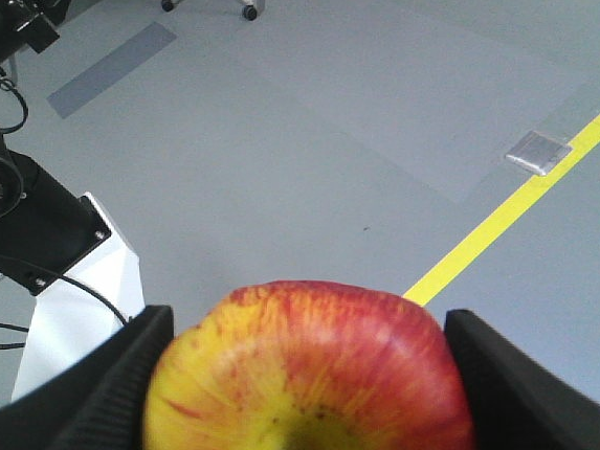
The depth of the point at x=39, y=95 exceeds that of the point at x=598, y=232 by 1.32m.
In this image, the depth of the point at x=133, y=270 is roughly 0.54m.
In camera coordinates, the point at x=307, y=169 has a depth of 1.59m.
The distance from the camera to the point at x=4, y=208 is 0.43m.
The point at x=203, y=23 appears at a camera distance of 2.35m.
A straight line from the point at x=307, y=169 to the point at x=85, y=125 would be 1.12m long.
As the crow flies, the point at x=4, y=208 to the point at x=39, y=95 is 2.36m.
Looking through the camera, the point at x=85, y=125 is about 2.18m away.
